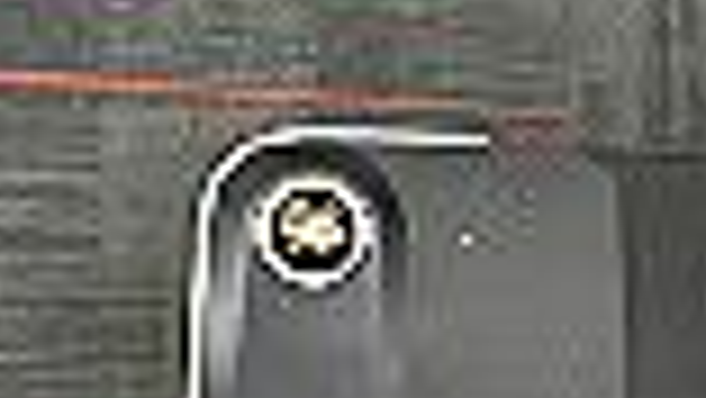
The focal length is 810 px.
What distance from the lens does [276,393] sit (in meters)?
0.398

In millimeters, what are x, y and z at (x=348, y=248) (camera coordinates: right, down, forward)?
(-1, 25, 413)

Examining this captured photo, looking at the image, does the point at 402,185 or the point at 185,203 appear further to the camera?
the point at 185,203

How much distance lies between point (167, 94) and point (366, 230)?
33.1 centimetres

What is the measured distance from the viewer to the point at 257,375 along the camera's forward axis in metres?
0.399

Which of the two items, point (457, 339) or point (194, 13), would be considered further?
point (194, 13)

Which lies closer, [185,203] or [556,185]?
[556,185]

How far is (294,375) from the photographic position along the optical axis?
0.401 metres

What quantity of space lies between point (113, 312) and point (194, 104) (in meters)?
0.178

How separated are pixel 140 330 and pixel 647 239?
0.401 m

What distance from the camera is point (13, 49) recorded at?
683mm

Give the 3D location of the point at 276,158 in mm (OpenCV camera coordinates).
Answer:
(-37, -20, 426)

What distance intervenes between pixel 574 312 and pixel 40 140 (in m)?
0.445

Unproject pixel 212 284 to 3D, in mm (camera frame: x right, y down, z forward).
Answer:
(-66, 43, 409)

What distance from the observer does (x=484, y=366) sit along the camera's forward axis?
418mm

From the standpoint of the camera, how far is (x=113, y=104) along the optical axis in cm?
68.8

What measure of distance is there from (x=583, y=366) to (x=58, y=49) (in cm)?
48.2

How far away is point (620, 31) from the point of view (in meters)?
0.759

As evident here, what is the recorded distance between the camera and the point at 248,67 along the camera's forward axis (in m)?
0.706

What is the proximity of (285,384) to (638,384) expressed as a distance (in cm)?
20.9

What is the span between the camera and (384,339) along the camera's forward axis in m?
0.412
